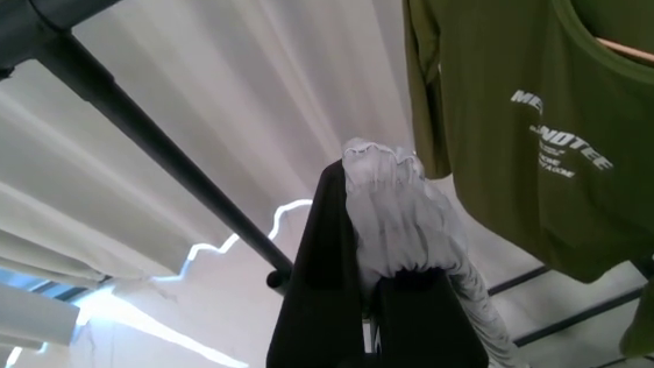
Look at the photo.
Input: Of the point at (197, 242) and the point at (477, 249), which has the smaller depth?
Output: the point at (477, 249)
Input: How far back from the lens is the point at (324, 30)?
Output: about 97.7 cm
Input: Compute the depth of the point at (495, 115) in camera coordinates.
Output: about 46.0 cm
